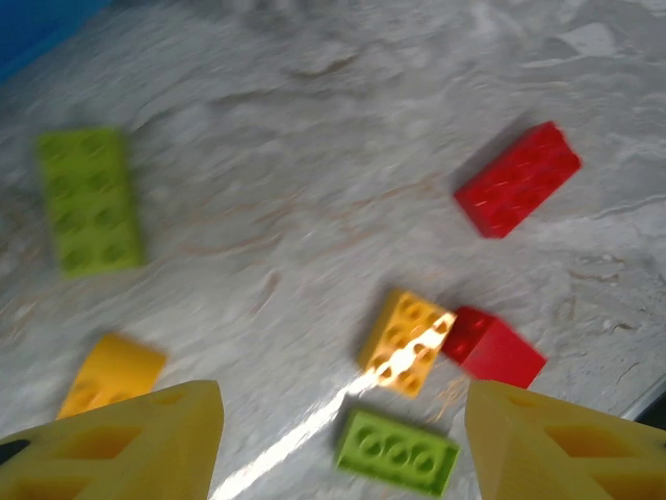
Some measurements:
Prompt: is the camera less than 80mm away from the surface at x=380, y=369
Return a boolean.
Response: False

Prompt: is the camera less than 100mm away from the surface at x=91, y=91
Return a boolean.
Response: False

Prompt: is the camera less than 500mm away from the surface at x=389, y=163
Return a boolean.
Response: True

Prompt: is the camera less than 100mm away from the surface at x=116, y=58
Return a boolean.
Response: False

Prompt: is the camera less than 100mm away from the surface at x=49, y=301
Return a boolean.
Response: False

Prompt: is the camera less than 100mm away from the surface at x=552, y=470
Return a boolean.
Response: True

